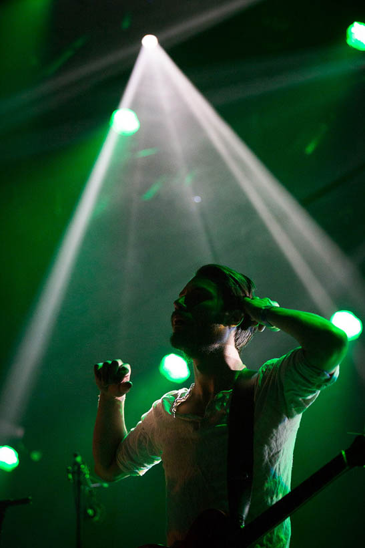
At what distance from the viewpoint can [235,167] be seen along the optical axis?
404cm

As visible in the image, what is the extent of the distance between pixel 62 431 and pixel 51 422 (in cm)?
16

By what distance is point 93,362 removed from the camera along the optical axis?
4578 mm

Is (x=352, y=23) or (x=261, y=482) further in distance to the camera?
(x=352, y=23)

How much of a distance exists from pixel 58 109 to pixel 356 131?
2813 mm

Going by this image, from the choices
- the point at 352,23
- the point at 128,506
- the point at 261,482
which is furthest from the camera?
the point at 128,506

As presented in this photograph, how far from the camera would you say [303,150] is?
3.73m

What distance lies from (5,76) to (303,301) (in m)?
3.52

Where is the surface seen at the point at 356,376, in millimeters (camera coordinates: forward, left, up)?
(3641, -1574, -926)

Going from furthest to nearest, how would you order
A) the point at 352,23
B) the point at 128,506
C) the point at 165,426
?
1. the point at 128,506
2. the point at 352,23
3. the point at 165,426

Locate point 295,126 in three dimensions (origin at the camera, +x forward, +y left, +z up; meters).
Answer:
(3.67, -1.03, 1.34)

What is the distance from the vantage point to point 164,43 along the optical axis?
358cm

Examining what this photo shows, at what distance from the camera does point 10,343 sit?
4.47 metres

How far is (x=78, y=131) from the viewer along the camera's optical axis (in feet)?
13.6

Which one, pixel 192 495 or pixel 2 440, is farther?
pixel 2 440

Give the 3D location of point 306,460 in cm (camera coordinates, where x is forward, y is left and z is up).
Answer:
(368, -114, -171)

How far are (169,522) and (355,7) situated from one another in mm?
3745

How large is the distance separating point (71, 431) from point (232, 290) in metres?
3.31

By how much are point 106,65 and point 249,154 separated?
1.57m

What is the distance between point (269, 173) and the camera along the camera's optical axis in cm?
395

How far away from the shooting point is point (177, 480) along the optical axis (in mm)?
1651

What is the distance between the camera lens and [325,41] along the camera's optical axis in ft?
11.1

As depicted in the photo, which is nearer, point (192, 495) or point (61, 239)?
point (192, 495)
